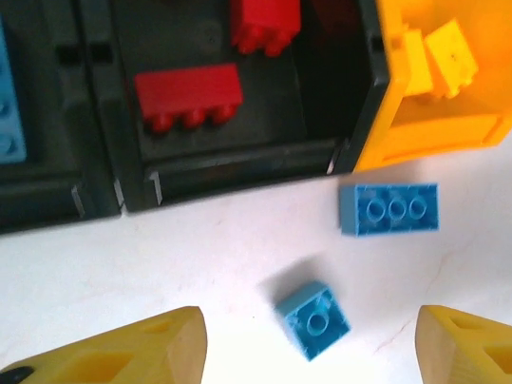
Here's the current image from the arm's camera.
If the robot kept only the right half of the image, would the part of the containers at (57, 198) still be visible? Answer: No.
If the camera pans right, does the containers at (57, 198) leave the frame later or earlier than whatever is at the centre right now? Answer: Earlier.
